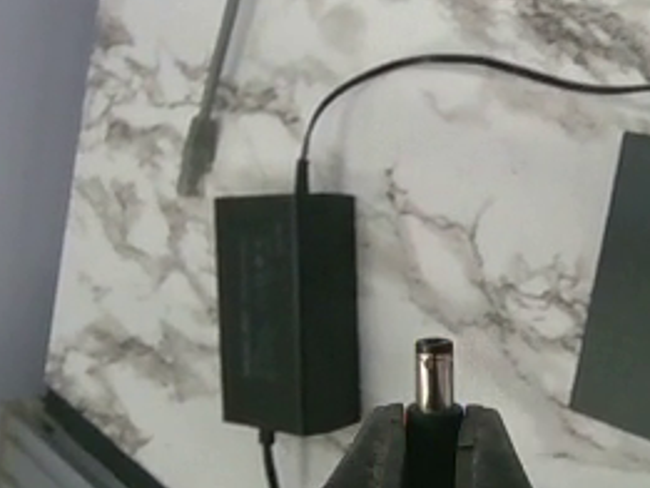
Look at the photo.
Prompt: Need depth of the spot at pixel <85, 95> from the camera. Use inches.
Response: Somewhere near 23.7 in.

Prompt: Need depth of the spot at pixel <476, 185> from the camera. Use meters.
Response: It's 0.394 m away.

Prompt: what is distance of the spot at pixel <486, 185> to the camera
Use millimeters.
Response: The depth is 390 mm.

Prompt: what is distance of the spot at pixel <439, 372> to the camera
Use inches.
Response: The camera is 5.7 in from the spot at pixel <439, 372>.

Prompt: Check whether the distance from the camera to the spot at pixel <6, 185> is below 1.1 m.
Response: Yes.

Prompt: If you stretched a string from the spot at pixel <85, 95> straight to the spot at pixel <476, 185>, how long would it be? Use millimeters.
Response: Approximately 295 mm.

